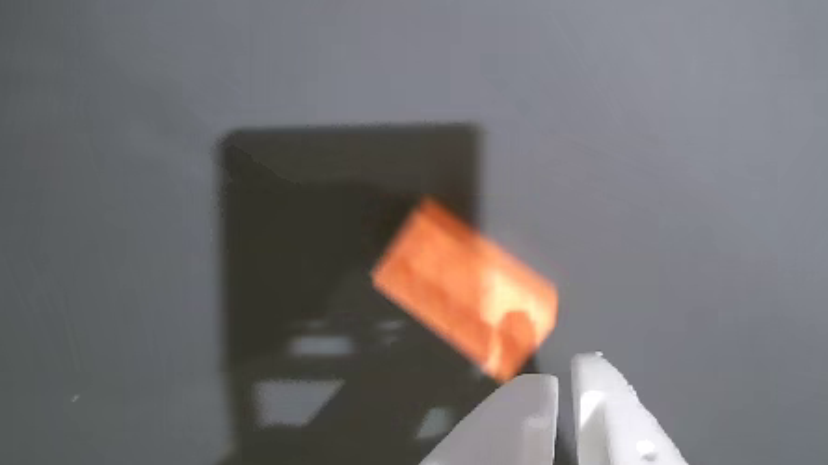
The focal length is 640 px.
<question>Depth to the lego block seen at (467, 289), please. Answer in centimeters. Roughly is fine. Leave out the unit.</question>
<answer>13</answer>
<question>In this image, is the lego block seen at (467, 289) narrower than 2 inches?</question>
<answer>Yes</answer>
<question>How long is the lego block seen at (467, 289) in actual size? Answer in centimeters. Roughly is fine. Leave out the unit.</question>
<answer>4</answer>
